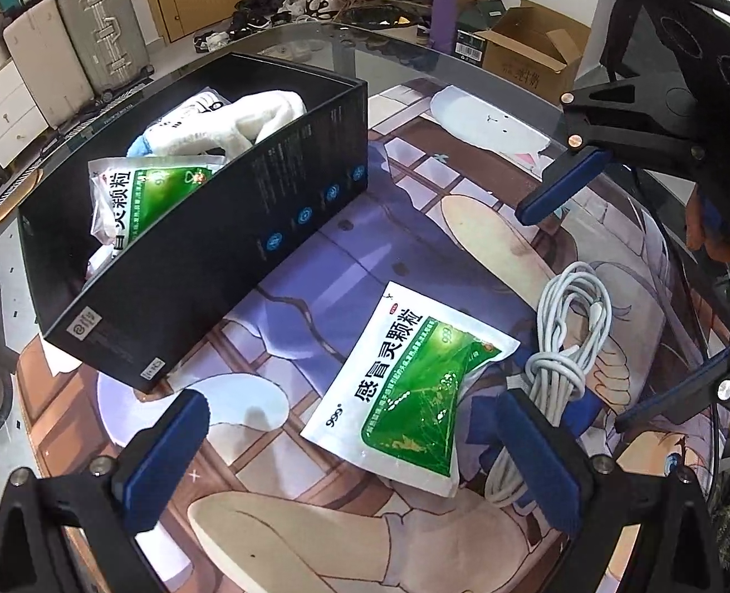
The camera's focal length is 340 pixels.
Q: How far do you reckon the spot at column 351, row 10 is from the spot at column 238, row 293?
[A] 2.028m
[B] 6.524m
[C] 3.637m
[D] 1.131m
A: D
Q: So how far away from us is the spot at column 238, row 293 in this picture?
[A] 0.333m
[B] 0.161m
[C] 0.688m
A: B
Q: What distance separates the spot at column 266, row 337 from the camera?
[A] 0.158m
[B] 0.303m
[C] 0.583m
[D] 1.122m
A: A
Q: Farther one, the spot at column 351, row 10 or the spot at column 542, row 309?
[A] the spot at column 351, row 10
[B] the spot at column 542, row 309
A: A
Q: Find the depth of the spot at column 73, row 405.
[A] 0.302m
[B] 0.134m
[C] 0.201m
[D] 0.089m
A: B
Q: If I'm looking through this camera, how far away is the spot at column 437, row 178?
[A] 0.348m
[B] 0.210m
[C] 0.579m
A: B
